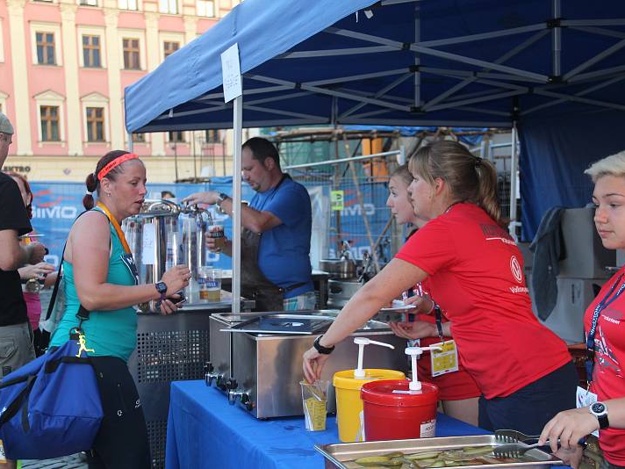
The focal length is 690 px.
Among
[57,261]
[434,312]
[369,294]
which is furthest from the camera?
[57,261]

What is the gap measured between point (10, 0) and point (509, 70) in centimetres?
3105

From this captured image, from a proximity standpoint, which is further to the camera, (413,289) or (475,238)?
(413,289)

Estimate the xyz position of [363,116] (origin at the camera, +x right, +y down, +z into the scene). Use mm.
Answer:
(408, -938, 5472)

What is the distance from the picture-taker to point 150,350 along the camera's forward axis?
360cm

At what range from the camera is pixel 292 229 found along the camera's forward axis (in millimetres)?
3882

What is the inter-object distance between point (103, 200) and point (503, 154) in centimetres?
831

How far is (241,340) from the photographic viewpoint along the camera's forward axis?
7.81ft

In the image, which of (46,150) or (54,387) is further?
(46,150)

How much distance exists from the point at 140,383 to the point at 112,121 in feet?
98.6

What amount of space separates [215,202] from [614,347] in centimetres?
237

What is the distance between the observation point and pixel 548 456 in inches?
54.4

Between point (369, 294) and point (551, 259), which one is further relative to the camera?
point (551, 259)

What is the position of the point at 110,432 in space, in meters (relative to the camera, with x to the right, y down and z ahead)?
(-0.70, 0.68, 2.37)

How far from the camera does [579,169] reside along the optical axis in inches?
230

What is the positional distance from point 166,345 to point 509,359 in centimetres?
201

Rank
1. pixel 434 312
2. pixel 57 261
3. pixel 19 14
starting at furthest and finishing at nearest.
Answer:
1. pixel 19 14
2. pixel 57 261
3. pixel 434 312

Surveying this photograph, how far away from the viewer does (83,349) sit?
2.37 m

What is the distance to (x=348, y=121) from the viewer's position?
541 centimetres

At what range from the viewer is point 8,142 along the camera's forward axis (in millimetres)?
3151

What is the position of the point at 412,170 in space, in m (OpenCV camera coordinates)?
(0.34, -0.22, 2.38)

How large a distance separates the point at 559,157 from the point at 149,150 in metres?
27.8

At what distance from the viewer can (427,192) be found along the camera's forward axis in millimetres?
2333
